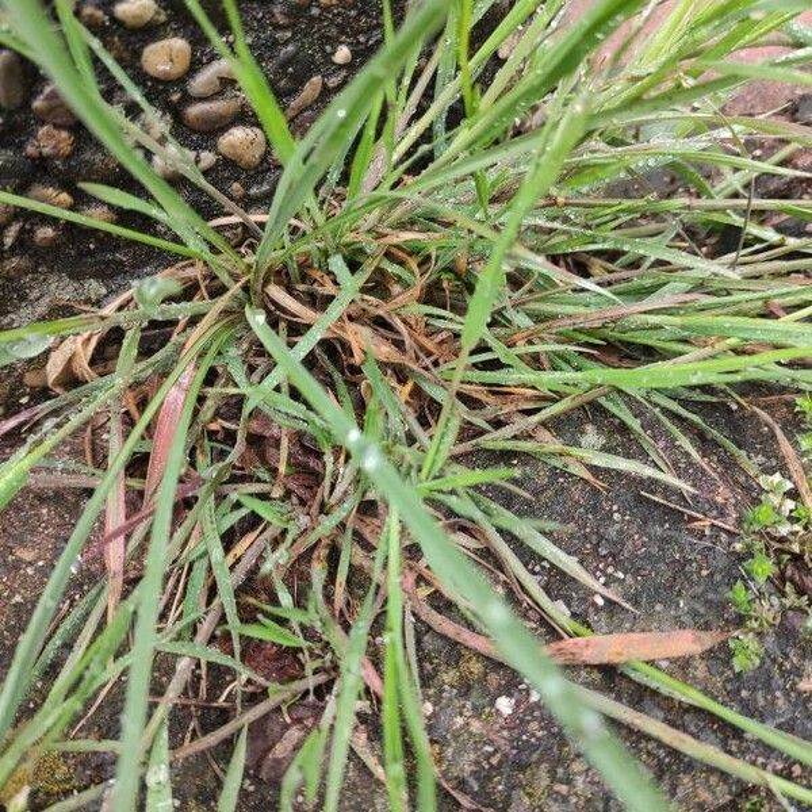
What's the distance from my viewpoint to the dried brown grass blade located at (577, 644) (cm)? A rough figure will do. 37
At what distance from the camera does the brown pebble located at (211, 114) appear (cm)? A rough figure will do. 39
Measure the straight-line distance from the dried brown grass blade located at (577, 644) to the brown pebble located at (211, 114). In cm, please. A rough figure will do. 18
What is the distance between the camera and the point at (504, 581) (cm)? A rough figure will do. 38
